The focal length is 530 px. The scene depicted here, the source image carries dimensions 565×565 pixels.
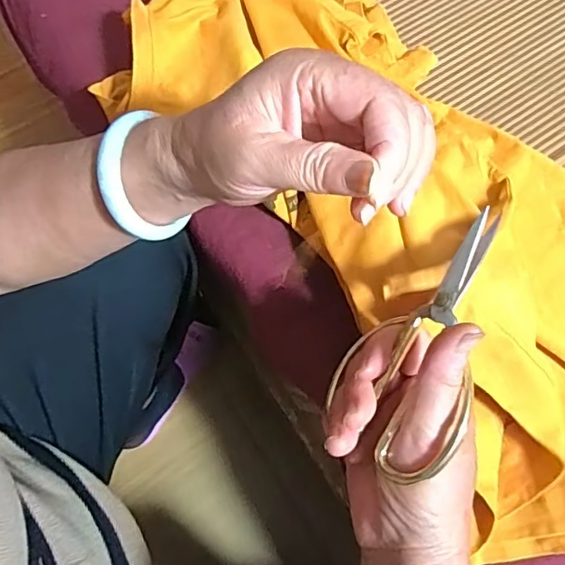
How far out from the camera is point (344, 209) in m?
0.370

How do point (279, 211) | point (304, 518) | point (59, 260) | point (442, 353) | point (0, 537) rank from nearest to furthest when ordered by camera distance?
point (442, 353), point (0, 537), point (59, 260), point (279, 211), point (304, 518)

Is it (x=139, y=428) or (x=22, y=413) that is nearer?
(x=22, y=413)

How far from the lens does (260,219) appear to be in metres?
0.413

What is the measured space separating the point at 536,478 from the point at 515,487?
13mm

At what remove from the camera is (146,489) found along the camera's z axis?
76.5 cm

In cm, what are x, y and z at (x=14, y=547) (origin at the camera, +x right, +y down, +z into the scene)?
(-12.9, 12.8, 27.8)

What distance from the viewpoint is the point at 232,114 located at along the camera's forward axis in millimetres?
232

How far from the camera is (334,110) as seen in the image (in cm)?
21.9

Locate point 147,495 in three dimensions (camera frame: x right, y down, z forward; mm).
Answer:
(-180, 287, 761)

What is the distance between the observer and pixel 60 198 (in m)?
0.323

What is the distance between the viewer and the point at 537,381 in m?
0.305

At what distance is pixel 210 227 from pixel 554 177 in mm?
272

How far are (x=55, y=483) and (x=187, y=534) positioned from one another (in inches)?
14.95

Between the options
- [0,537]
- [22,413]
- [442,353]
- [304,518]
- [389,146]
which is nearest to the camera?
[389,146]

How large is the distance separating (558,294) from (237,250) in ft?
0.784

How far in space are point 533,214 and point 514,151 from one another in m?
0.055

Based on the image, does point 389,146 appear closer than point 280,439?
Yes

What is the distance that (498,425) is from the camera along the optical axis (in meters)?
0.324

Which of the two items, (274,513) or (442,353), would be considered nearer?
(442,353)

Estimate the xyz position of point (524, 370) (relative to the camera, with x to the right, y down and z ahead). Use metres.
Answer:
(0.143, 0.051, 0.306)

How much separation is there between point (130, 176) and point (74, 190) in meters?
0.047

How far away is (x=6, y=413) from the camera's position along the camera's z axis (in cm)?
43.5
